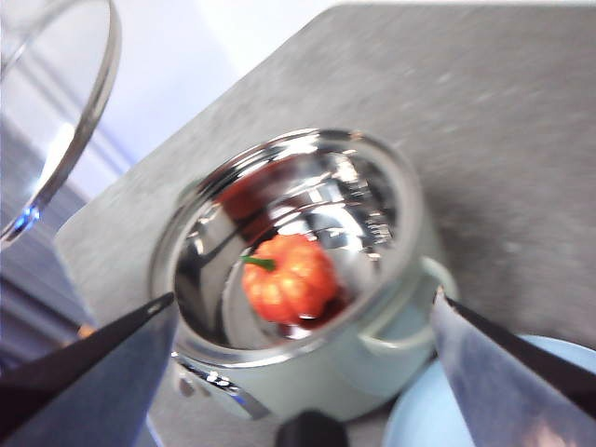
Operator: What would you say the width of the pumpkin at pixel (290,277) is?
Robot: 0.076 m
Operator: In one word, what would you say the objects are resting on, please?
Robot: Countertop
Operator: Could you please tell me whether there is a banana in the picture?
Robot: No, there is no banana in the picture.
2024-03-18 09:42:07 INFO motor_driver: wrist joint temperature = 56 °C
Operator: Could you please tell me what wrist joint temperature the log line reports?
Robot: It reports 56 °C.
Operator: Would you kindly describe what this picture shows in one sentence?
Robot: A small orange-red toy pumpkin with a green stem sits inside a shiny metal pot on a grey surface, with part of a light blue round object beside it and a gripper's fingers at the edges.
